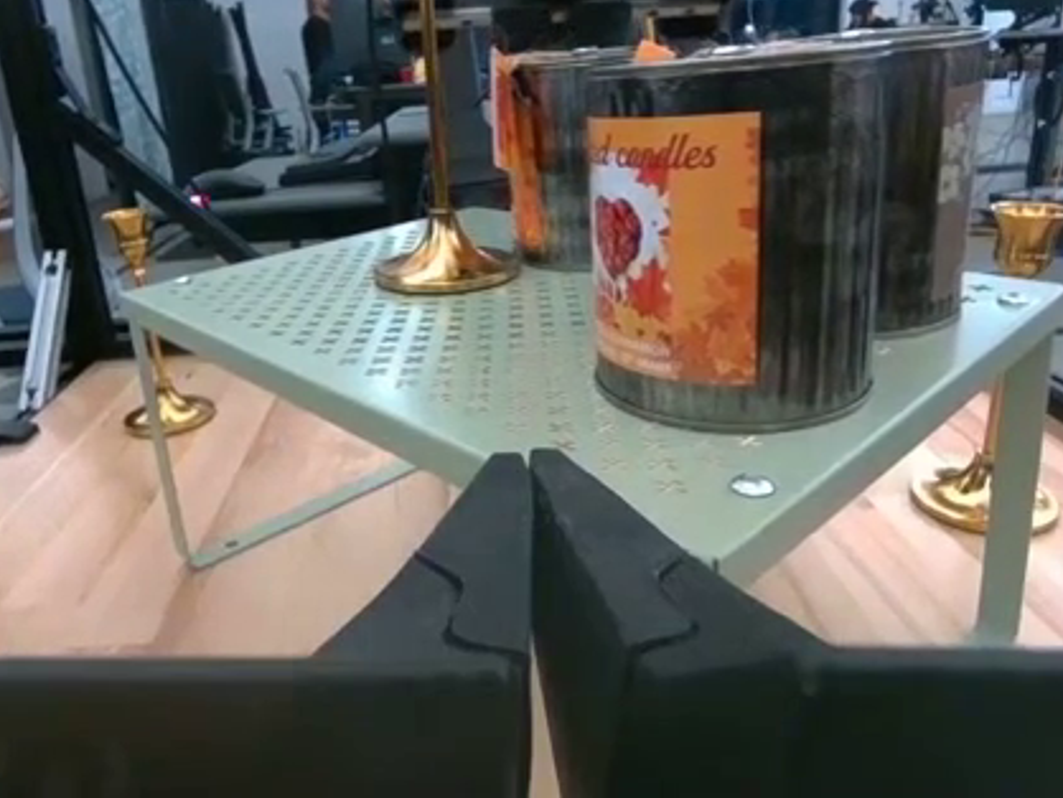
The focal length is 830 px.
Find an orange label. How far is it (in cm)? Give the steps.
Position in the image: (677, 247)
Edges: (675, 118), (675, 382)
Apparent span = 382 − 118 = 264 px
Physical span ≈ 6.4 cm
Distance = focal length × physical span / apparent span = 830 × 6.4 / 264 = 20.1 cm
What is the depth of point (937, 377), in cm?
22.6
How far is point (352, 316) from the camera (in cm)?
32.5
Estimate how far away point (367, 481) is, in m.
0.51
